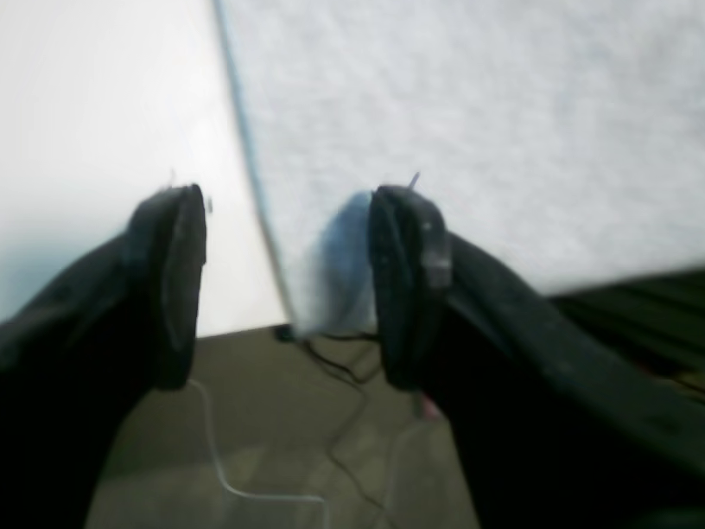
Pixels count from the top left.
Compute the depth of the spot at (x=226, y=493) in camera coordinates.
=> 36.2 in
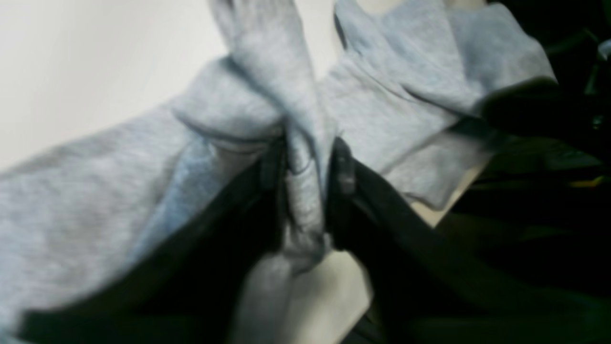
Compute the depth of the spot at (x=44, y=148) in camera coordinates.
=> 4.4 in
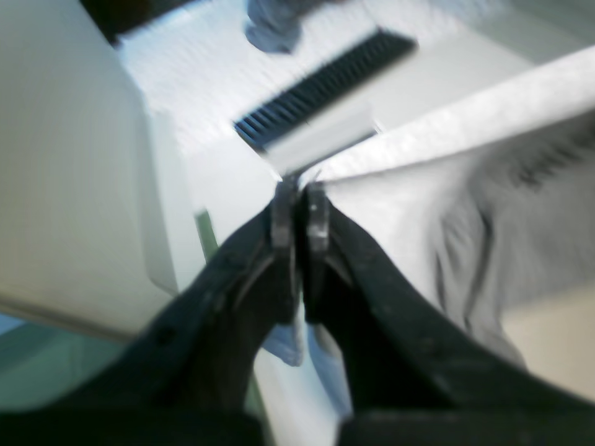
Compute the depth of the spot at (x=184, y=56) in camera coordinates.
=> 41.5 in
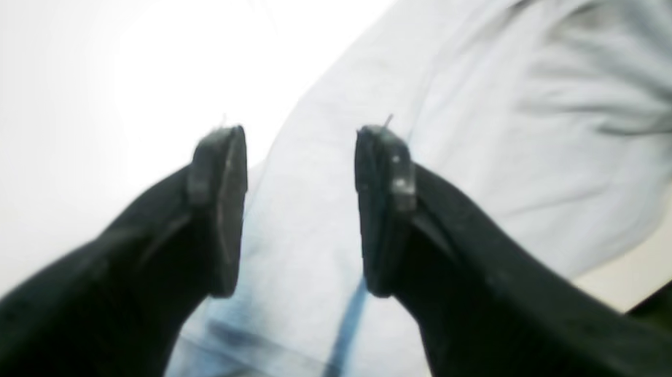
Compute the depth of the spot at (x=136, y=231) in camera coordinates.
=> 2.7 in
